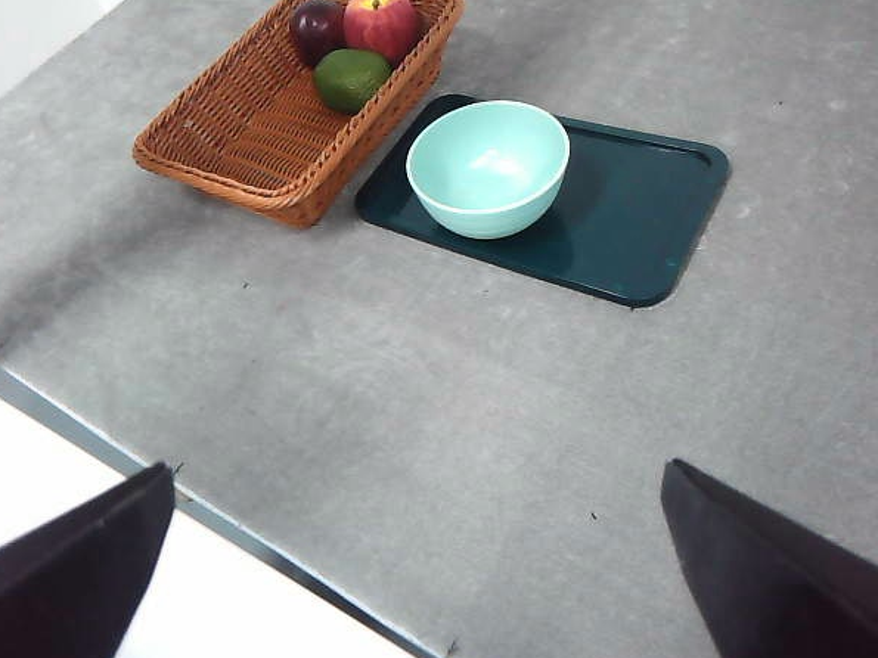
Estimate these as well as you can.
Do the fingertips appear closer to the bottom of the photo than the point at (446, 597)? No.
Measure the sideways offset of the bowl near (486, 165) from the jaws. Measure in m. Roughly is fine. I'd say 0.06 meters to the right.
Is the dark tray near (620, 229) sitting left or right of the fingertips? Easy: right.
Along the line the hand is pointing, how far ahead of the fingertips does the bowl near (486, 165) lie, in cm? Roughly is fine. I'd say 45 centimeters.
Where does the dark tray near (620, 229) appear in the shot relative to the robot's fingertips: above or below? In the shot, the dark tray near (620, 229) is above the robot's fingertips.
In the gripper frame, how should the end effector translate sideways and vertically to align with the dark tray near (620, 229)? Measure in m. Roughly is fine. The gripper should go 0.15 meters to the right and 0.04 meters down.
